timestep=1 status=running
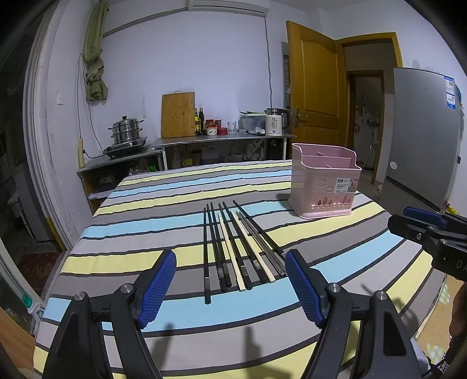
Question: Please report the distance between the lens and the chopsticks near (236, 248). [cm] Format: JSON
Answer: {"estimate_cm": 28.1}

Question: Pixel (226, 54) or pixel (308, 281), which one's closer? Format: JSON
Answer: {"estimate": "pixel (308, 281)"}

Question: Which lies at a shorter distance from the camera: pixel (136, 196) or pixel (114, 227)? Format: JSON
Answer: {"estimate": "pixel (114, 227)"}

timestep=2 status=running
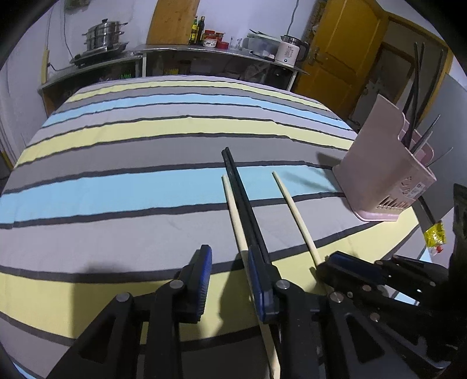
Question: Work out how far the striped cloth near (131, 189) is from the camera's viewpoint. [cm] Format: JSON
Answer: {"estimate_cm": 14.2}

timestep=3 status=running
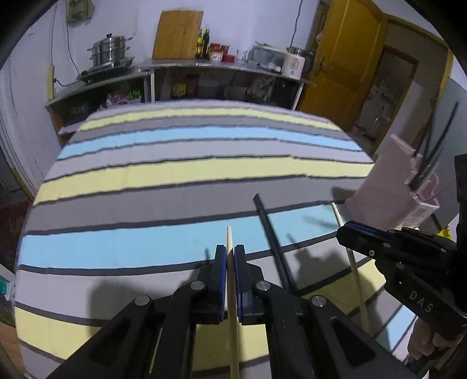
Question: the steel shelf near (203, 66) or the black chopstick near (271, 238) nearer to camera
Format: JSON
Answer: {"estimate": "black chopstick"}

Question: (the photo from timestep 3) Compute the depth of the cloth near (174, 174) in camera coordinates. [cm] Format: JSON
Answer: {"estimate_cm": 22.6}

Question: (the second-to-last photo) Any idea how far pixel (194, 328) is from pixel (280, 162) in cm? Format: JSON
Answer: {"estimate_cm": 19.1}

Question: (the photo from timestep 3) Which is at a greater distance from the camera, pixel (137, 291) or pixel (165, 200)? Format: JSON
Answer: {"estimate": "pixel (165, 200)"}

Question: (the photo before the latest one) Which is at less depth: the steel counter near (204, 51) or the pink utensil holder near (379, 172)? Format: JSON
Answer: {"estimate": "pink utensil holder"}

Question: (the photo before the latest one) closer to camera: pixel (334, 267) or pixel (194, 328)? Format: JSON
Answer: {"estimate": "pixel (194, 328)"}

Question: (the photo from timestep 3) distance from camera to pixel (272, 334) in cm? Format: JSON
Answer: {"estimate_cm": 5.2}

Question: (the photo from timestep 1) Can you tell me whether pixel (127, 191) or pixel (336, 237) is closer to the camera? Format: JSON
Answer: {"estimate": "pixel (336, 237)"}

